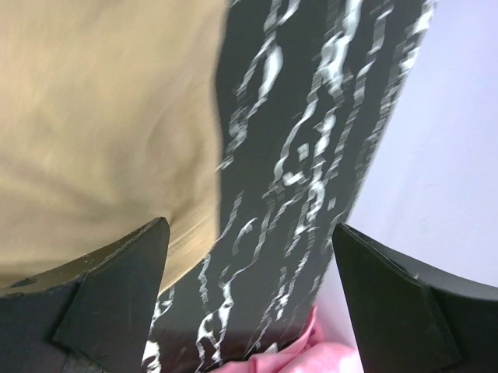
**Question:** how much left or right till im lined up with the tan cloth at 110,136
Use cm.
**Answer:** left by 6.1

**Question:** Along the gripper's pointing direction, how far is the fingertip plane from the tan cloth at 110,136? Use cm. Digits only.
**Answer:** 2.3

